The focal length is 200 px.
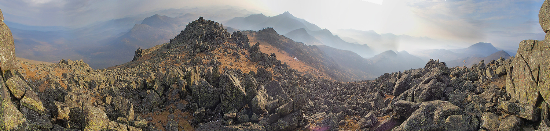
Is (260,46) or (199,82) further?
(260,46)

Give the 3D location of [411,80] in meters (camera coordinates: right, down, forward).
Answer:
(14.10, 1.54, 20.56)

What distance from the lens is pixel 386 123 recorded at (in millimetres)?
13938

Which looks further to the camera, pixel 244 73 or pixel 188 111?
pixel 244 73

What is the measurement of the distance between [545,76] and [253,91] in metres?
17.5

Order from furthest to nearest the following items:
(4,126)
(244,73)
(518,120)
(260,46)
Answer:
(260,46)
(244,73)
(518,120)
(4,126)

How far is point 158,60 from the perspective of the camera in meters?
33.1

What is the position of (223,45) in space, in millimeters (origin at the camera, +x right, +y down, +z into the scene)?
(-10149, -3909, 38844)

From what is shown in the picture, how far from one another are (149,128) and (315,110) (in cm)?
1368

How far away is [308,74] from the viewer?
54.8 metres

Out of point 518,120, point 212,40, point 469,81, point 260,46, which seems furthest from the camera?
point 260,46

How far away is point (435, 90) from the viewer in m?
15.6

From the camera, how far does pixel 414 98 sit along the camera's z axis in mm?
16344

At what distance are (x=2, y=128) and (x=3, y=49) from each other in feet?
10.3

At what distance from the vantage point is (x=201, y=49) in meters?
34.3

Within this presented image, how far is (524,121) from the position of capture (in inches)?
407

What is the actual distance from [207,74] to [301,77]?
17.8 m

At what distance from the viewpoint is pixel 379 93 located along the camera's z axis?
2012cm

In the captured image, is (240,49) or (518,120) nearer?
(518,120)

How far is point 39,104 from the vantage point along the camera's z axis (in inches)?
345

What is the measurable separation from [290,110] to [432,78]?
13461 mm

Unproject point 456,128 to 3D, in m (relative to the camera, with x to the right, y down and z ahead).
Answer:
(10.16, 3.54, 11.12)

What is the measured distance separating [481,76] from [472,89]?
5.96 feet
